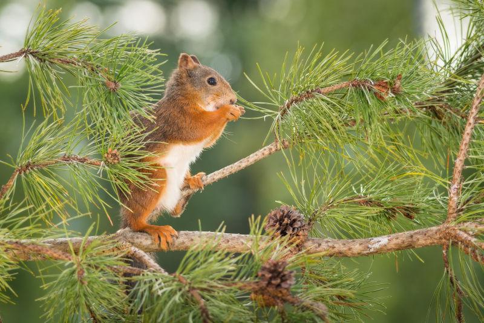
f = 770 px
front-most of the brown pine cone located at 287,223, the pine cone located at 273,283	the pine cone
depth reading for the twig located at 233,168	998mm
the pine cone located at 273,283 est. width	47mm
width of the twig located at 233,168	11mm
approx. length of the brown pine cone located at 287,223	50mm
